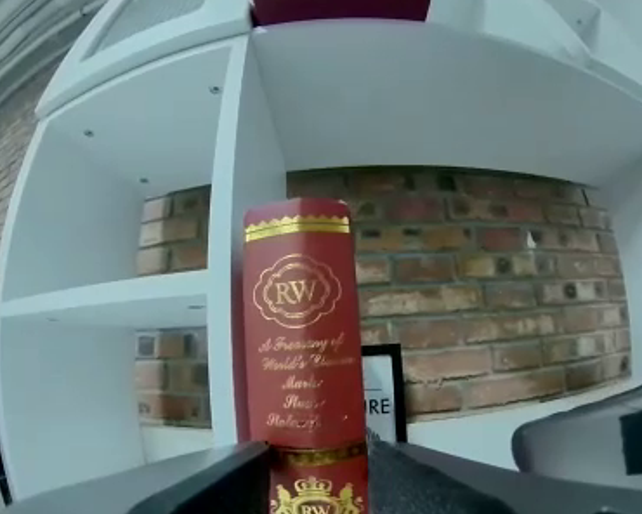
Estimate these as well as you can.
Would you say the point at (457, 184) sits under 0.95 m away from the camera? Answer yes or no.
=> yes
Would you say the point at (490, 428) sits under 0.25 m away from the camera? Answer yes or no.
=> no
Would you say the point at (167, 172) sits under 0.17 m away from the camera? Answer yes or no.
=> no
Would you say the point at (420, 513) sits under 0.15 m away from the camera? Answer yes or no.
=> yes
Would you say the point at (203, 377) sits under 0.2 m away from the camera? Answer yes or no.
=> no
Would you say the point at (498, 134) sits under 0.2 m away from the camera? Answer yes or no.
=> no
